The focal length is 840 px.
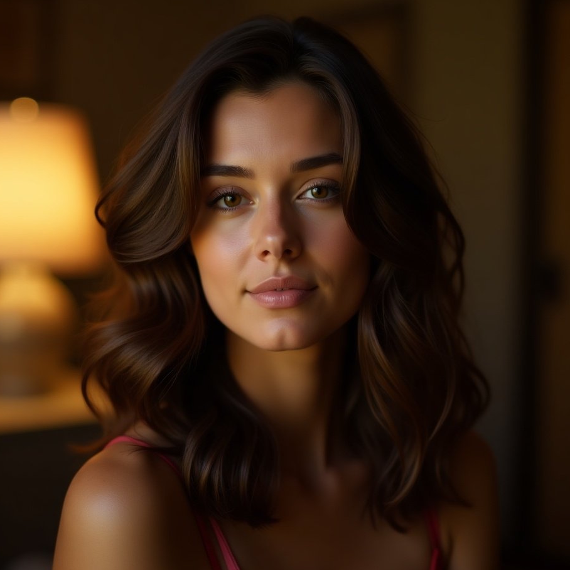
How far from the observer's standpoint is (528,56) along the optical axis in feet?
10.7

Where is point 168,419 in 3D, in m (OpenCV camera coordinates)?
(-0.15, 0.18, 1.11)

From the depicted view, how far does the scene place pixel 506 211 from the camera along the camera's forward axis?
341cm

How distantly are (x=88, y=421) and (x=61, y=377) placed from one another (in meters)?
0.49

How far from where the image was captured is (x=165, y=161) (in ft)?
3.48

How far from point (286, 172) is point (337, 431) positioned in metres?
0.45

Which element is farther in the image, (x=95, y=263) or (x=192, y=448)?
(x=95, y=263)

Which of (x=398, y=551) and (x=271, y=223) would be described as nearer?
(x=271, y=223)

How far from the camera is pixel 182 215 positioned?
1049mm

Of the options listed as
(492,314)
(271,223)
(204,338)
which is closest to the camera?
(271,223)

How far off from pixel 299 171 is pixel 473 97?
264 centimetres

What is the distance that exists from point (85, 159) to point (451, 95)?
1576 millimetres

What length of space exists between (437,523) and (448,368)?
0.23 m

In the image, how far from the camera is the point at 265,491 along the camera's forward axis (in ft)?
3.65

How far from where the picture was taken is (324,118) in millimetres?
1048

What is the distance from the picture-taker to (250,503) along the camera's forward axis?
1.07m

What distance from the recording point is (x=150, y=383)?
1099 millimetres

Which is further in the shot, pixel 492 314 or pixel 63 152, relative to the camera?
pixel 492 314

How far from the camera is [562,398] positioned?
3290 millimetres

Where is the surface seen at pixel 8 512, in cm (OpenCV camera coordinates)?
(-86, 70, 258)

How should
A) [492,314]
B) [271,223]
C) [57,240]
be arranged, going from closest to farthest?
[271,223], [57,240], [492,314]

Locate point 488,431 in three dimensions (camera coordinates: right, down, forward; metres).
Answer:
(0.85, 0.62, 3.53)

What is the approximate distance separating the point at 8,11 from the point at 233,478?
3411mm
